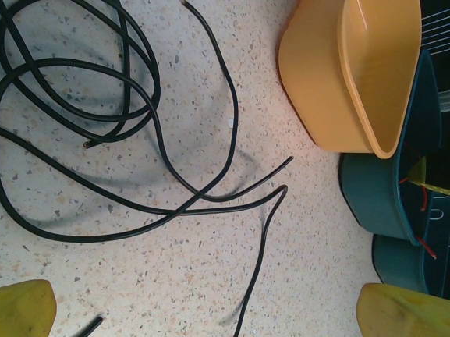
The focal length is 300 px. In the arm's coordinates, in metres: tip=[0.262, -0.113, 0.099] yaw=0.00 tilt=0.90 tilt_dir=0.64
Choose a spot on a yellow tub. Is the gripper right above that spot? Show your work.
Yellow tub: at (346, 91)
Spot straight below the gripper: (83, 254)
Offset right in the picture ≈ 0.179 m
Offset up in the picture ≈ 0.111 m
Picture right, in the arm's axes = (cos(yaw), sin(yaw)) = (cos(0.00), sin(0.00)) = (1.000, 0.000)
Picture up, in the arm's axes = (-sin(yaw), cos(yaw)) = (0.000, 1.000)
Move = offset right · picture right + offset up · picture up = 0.179 · (1.000, 0.000) + 0.111 · (0.000, 1.000) = (0.179, 0.111) m
Goal = tip + move = (0.262, -0.113) + (0.179, 0.111) = (0.441, -0.002) m
Distance to move = √(0.179² + 0.111²) = 0.211 m
Lined up (within 0.02 m)? 0.211 ≥ 0.02, so no
